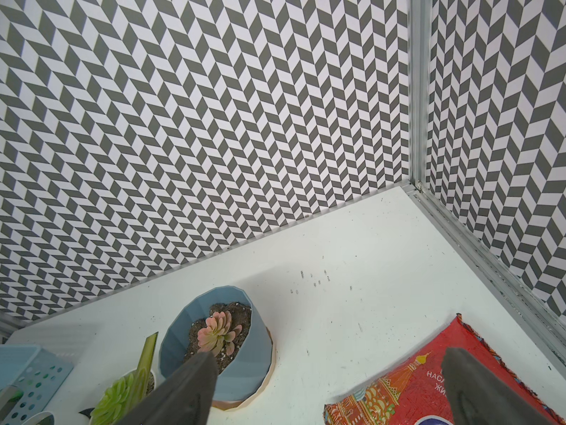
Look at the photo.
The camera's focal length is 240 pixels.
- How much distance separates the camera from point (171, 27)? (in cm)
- about 44.3 cm
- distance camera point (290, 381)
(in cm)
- about 36.3 cm
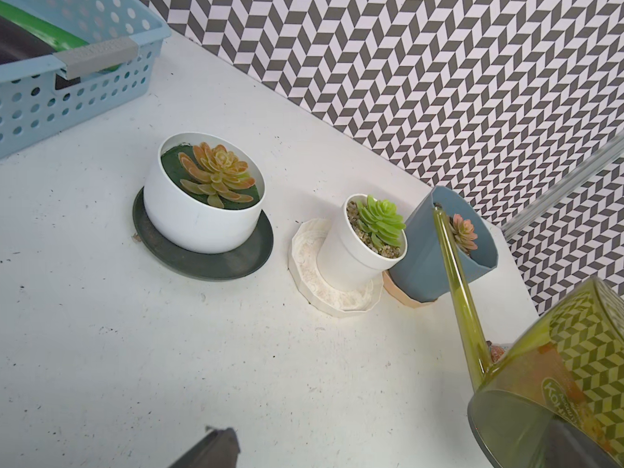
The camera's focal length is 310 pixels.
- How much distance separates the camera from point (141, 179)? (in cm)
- about 36.5 cm
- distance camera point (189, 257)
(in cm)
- about 32.7 cm
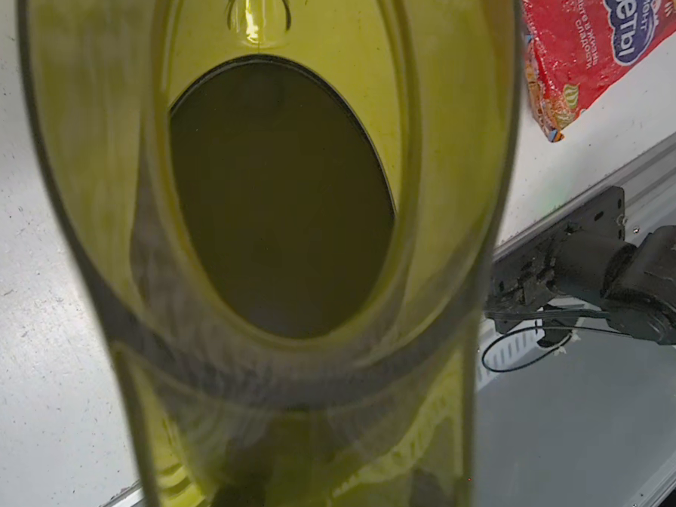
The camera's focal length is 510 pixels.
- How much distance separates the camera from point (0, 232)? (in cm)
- about 25.7 cm
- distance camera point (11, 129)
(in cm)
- about 24.5 cm
